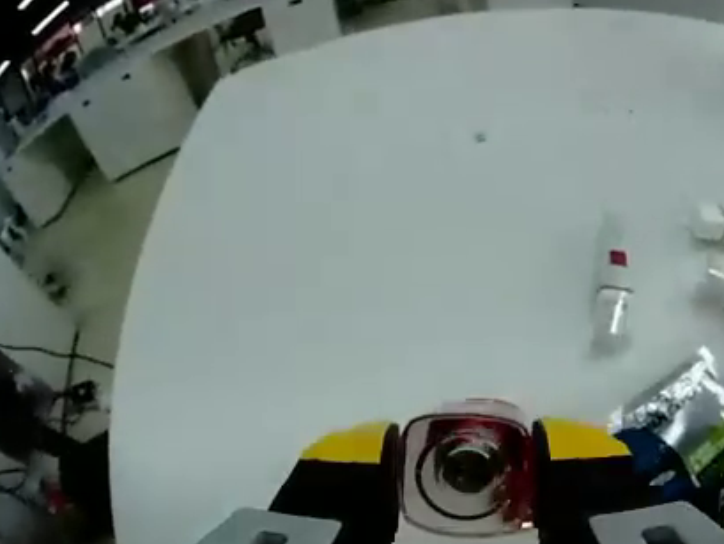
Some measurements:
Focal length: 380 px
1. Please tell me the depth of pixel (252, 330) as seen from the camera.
34.0 cm
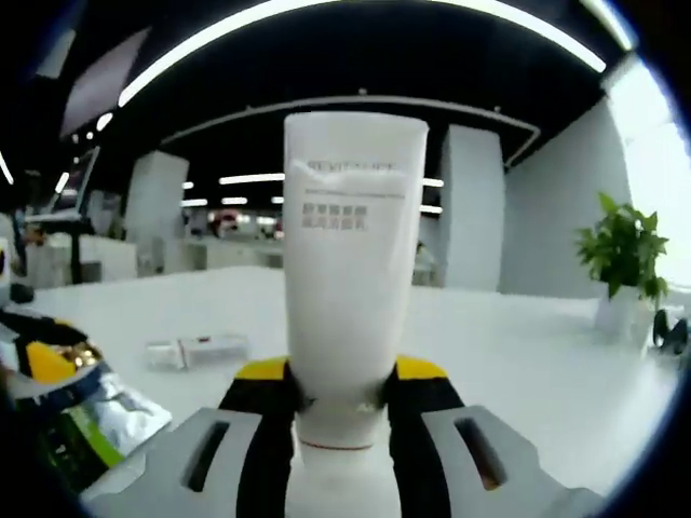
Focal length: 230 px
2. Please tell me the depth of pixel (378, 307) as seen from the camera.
7.7 cm
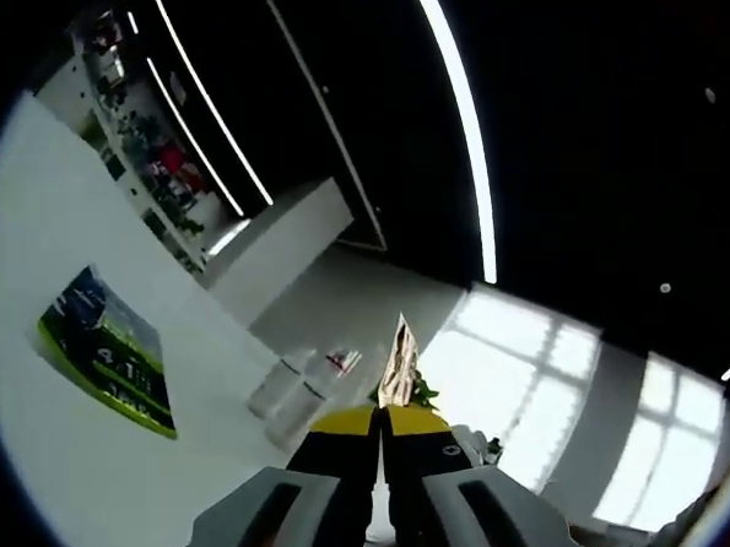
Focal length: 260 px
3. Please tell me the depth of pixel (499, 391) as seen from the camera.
196.1 cm
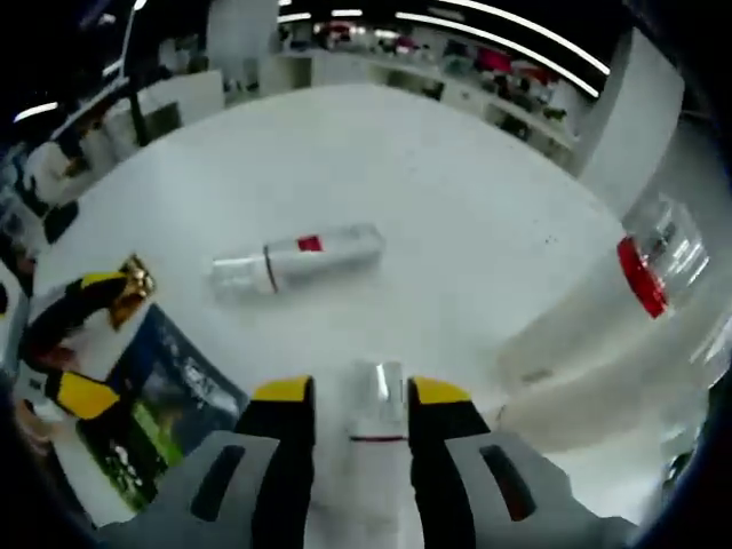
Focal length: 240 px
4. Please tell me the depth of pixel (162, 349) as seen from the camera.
12.2 cm
